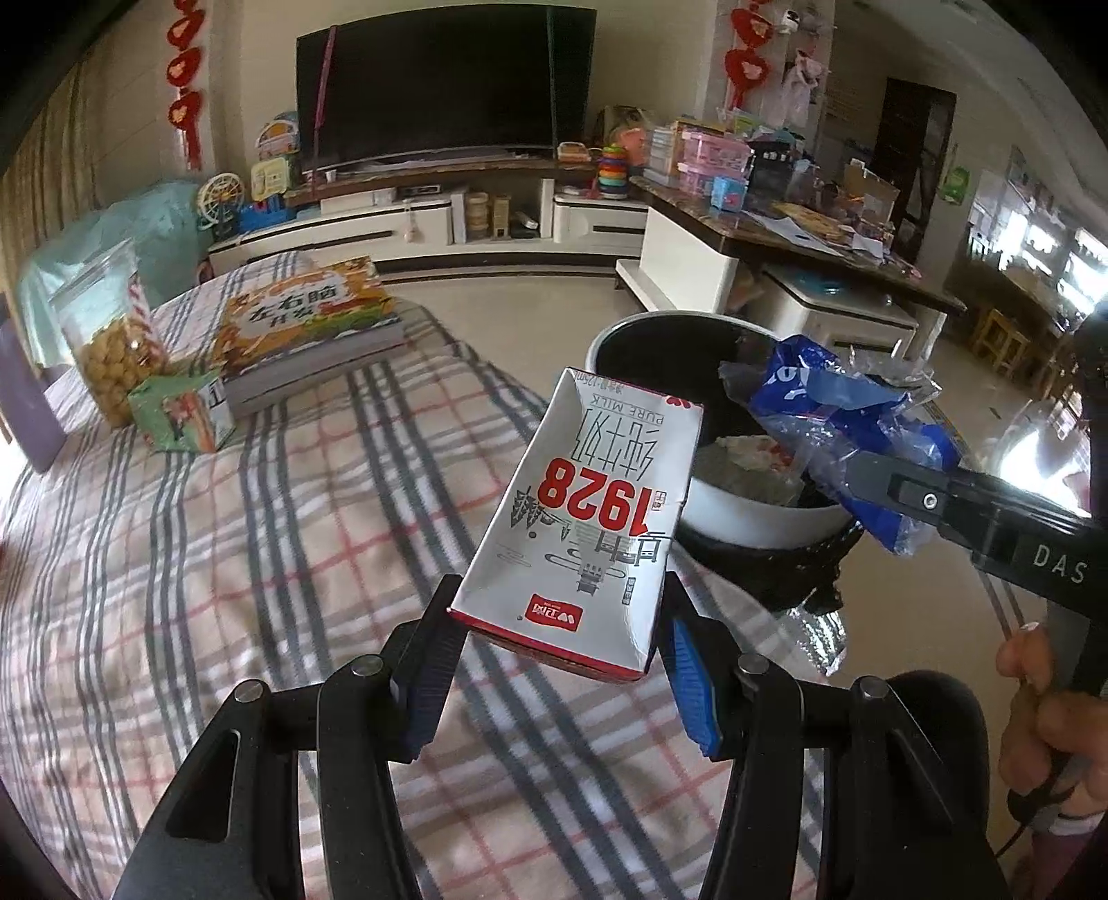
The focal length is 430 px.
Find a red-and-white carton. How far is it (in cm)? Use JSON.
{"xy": [563, 579], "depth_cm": 9.7}
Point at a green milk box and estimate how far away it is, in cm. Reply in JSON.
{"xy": [201, 417], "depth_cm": 19.2}
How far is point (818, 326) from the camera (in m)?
0.973
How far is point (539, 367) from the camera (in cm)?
113.5
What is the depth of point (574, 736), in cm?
12.9
